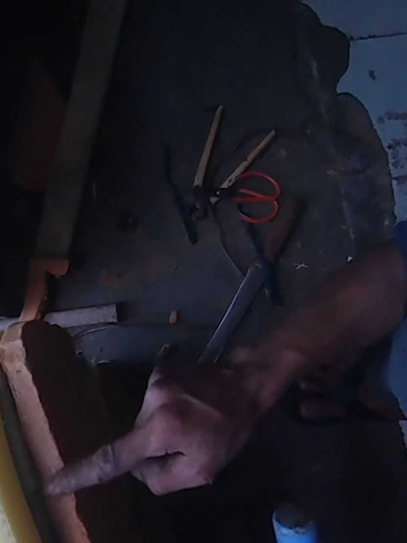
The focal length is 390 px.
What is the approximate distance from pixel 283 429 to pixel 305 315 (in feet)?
1.080

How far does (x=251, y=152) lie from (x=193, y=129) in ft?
0.369

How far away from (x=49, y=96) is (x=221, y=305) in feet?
1.591

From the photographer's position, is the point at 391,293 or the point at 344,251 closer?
the point at 391,293

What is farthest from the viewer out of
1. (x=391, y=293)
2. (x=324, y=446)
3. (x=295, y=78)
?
(x=295, y=78)

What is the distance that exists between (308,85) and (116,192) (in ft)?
1.362

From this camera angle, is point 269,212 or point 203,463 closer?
point 203,463

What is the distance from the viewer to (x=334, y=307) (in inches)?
13.64

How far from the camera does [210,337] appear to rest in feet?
2.123

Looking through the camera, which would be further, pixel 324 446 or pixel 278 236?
pixel 278 236

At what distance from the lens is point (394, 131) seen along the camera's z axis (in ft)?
2.285

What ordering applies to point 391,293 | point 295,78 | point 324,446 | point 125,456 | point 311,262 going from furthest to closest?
1. point 295,78
2. point 311,262
3. point 324,446
4. point 391,293
5. point 125,456

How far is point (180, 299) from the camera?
2.167 ft

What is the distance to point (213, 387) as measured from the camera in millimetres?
301

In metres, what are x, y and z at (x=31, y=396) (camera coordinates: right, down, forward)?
(-0.128, 0.093, 0.289)

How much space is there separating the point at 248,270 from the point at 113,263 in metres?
0.233

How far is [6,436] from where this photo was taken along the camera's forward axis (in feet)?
0.910

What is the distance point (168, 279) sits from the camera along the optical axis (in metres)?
0.675

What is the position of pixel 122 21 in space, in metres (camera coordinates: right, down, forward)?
(-0.158, -0.484, 0.754)

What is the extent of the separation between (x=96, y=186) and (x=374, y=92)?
53.5 centimetres

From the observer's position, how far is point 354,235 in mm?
680

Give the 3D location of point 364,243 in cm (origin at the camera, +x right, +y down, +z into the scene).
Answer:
(27.9, -4.8, 67.6)

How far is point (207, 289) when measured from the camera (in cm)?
67.7
